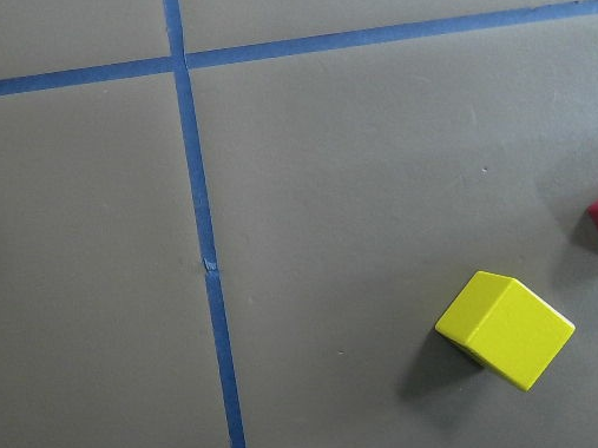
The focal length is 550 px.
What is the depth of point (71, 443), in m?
0.363
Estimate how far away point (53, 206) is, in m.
0.355
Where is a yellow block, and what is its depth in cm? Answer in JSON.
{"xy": [497, 320], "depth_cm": 32.1}
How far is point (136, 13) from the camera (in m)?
0.350
